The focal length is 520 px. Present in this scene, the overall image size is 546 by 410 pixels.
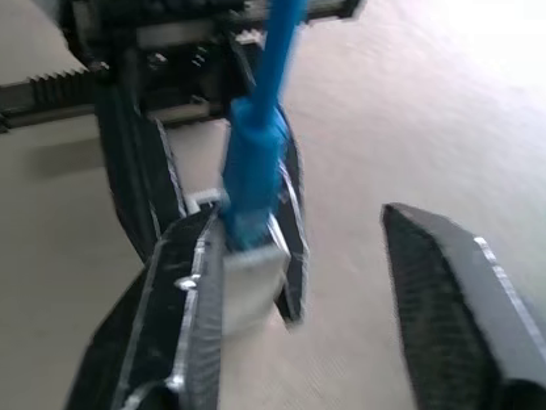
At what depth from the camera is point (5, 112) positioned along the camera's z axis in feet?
0.436

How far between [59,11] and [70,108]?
0.026 metres

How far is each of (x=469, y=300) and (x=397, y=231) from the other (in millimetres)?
26

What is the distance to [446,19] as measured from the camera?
22.1 centimetres

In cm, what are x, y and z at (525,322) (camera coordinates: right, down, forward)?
(3.0, 1.4, 6.4)

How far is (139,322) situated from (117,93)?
0.073 m

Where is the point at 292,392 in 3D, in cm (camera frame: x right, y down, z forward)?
(0.4, 4.4, 12.7)

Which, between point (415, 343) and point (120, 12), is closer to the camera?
point (415, 343)

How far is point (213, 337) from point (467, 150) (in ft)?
0.440

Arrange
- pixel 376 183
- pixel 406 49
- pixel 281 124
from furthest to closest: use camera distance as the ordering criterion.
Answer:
1. pixel 406 49
2. pixel 376 183
3. pixel 281 124

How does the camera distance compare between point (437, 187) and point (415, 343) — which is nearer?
point (415, 343)

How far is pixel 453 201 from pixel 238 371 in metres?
0.085

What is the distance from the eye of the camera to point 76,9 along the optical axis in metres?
0.123

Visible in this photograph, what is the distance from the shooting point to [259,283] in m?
0.109

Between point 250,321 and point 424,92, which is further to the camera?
point 424,92

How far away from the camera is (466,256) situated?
0.073 metres

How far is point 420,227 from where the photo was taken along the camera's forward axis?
83mm

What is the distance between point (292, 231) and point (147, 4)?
61 millimetres

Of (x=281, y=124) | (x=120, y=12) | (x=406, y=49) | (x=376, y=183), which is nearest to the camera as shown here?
(x=281, y=124)

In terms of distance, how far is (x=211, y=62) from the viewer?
0.132 metres

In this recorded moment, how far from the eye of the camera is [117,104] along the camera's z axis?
0.121 metres

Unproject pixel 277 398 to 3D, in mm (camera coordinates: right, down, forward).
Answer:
(1, 46, 126)

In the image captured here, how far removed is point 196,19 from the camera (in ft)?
0.388
